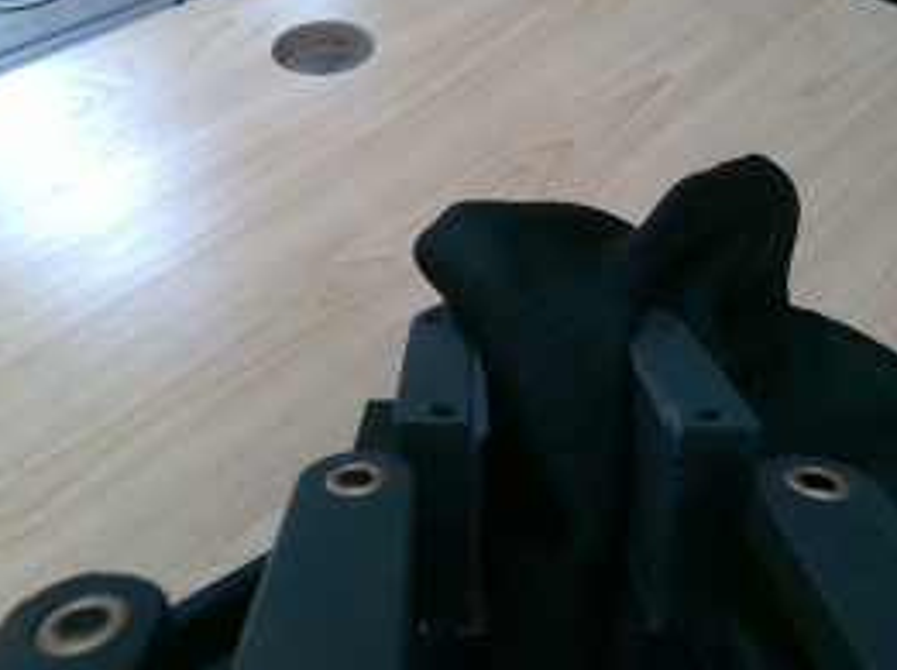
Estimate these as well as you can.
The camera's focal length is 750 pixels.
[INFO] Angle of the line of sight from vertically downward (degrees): 39
